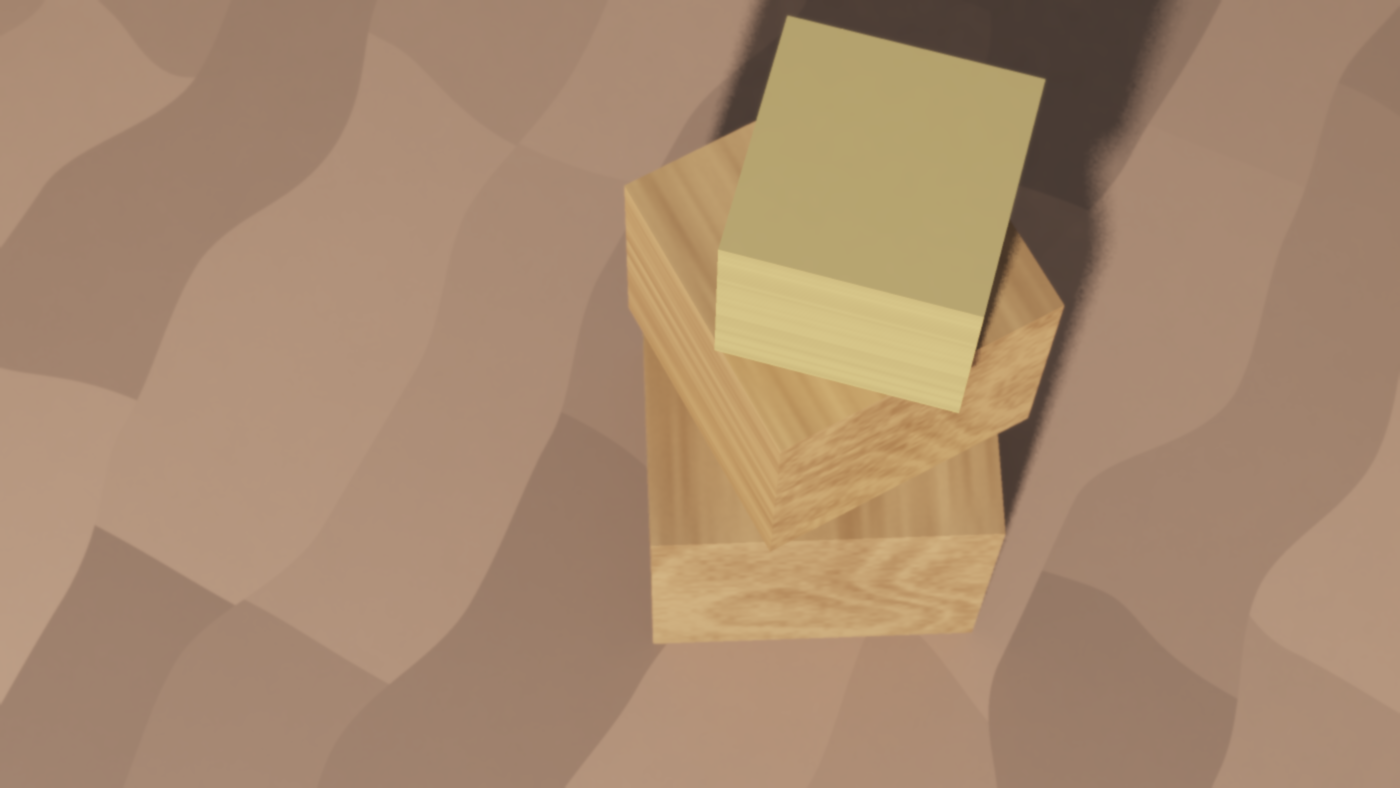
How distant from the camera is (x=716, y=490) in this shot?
14.69 inches

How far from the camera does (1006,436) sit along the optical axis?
0.423 m

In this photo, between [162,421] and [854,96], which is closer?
[854,96]

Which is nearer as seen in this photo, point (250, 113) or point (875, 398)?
point (875, 398)

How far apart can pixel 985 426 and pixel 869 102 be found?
2.56 inches

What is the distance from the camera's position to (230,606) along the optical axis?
1.356 ft

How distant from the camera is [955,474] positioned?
0.374 metres

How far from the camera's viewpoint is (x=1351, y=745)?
1.338 ft

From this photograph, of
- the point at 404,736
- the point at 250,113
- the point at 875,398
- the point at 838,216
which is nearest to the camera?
the point at 838,216

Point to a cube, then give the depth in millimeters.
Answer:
[872, 212], 314 millimeters

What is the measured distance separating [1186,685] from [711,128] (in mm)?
108

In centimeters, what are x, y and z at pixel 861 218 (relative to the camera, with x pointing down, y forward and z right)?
(-1.9, 31.4, 1.7)

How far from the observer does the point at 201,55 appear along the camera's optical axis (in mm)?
444

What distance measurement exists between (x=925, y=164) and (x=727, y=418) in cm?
5.2

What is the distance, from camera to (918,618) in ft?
1.330

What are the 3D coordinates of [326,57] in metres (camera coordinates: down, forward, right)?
(-0.050, 0.444, -0.056)

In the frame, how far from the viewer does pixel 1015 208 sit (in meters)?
0.436
